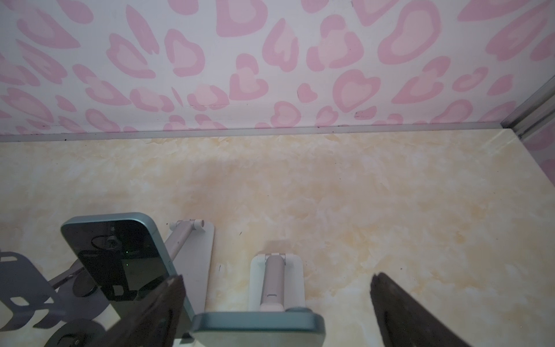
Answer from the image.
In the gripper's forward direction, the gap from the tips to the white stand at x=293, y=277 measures 9.6 cm.
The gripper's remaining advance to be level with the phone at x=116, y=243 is 4.7 cm.
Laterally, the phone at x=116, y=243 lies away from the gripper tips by 12.2 cm to the left.
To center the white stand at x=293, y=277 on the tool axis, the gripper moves 2.1 cm to the right and 12.1 cm down.
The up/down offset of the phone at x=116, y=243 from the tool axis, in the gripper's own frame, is 2.3 cm down.
